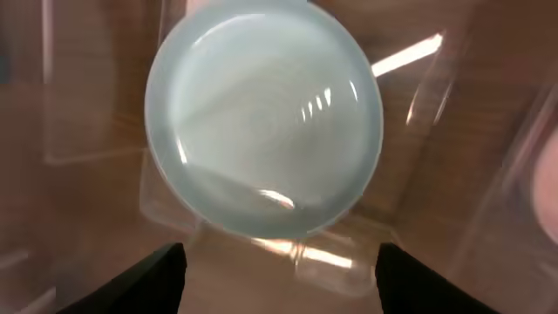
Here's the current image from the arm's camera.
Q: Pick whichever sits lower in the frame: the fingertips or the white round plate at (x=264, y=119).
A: In the frame, the fingertips appear lower than the white round plate at (x=264, y=119).
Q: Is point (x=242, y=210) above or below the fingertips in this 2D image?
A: Point (x=242, y=210) appears above the fingertips in the 2D image.
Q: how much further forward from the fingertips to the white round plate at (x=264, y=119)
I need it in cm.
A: About 14 centimetres along the axis.
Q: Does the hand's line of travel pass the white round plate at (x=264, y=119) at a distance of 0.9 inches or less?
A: Yes.
